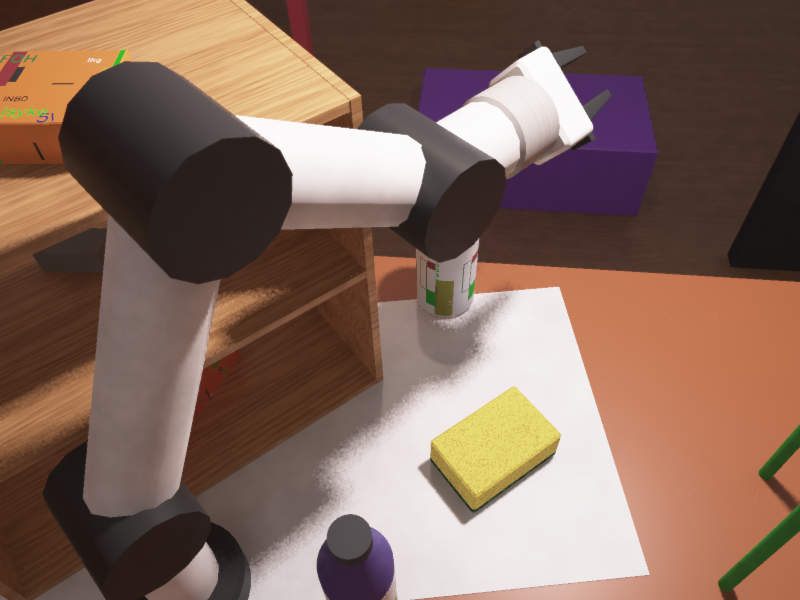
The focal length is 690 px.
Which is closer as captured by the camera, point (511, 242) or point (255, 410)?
point (255, 410)

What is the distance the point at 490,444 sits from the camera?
2.077ft

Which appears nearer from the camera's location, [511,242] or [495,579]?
[495,579]

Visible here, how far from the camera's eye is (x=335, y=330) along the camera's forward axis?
756 millimetres

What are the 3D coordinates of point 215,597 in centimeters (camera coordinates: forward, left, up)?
(55.6, 15.0, -24.1)

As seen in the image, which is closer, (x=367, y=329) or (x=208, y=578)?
(x=208, y=578)

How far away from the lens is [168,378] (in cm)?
36.7

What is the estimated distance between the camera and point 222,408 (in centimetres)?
69.8

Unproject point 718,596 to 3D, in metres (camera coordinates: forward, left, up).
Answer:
(0.581, -0.270, -0.251)

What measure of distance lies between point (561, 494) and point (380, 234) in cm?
140.4

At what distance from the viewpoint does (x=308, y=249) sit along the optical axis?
602mm

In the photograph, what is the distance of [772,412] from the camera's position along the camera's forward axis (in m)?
0.690

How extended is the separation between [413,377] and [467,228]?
303mm

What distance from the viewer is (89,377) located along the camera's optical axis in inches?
20.57

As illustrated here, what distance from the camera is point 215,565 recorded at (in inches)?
22.12

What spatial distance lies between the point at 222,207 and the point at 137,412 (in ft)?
0.456

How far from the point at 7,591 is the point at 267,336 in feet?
1.076
